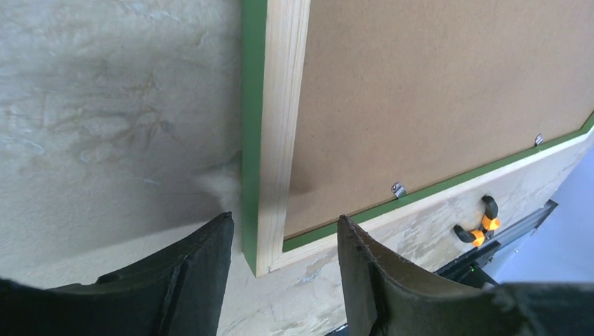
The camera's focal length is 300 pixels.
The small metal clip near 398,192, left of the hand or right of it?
Right
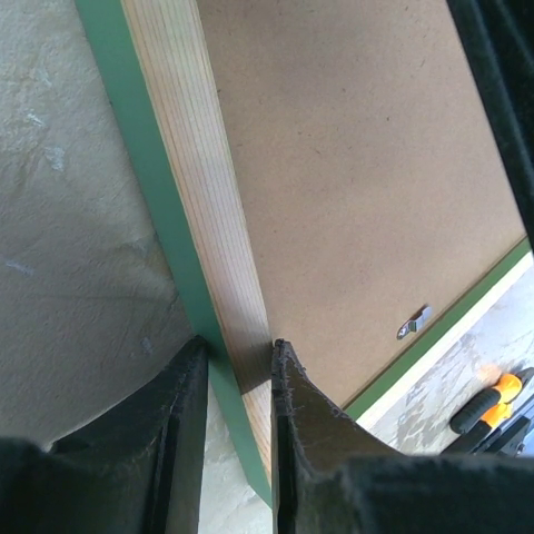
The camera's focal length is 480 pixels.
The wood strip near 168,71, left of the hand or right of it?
Left
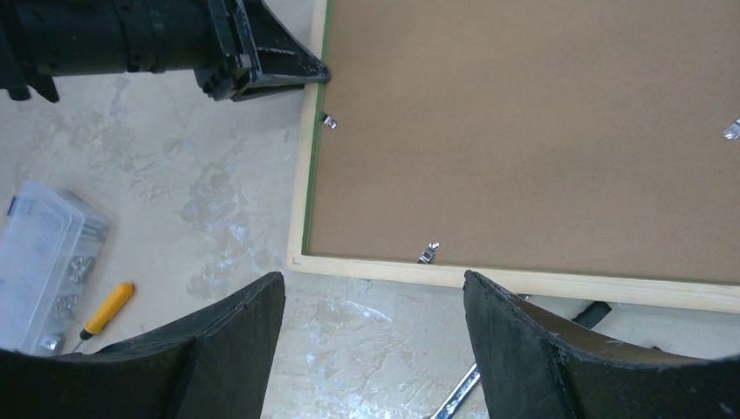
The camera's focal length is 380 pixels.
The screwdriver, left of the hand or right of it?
Left
